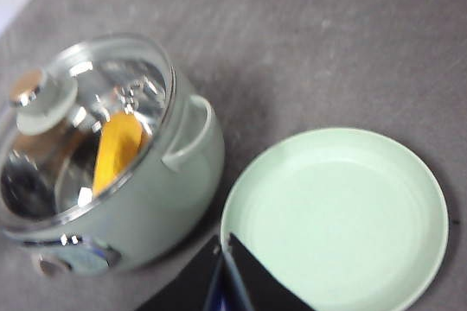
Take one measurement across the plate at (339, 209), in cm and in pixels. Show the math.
Physical size ≈ 19.7 cm
Edge pixels: (261, 154), (430, 281)
Size in pixels = √((430 - 261)² + (281 - 154)²) = 211 px
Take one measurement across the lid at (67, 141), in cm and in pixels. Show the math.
Physical size ≈ 23.6 cm
Edge pixels: (19, 231), (125, 34)
Size in pixels = √((125 - 19)² + (231 - 34)²) = 224 px
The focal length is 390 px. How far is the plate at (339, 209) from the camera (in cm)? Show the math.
Distance from the camera = focal length · physical size / size in pixels = 390 · 19.7 / 211 = 36.4 cm
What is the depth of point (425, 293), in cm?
31.7
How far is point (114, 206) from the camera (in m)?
0.33
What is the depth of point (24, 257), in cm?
52.6
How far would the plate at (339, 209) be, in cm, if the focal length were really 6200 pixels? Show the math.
Distance from the camera = focal length · physical size / size in pixels = 6200 · 19.7 / 211 = 578.9 cm
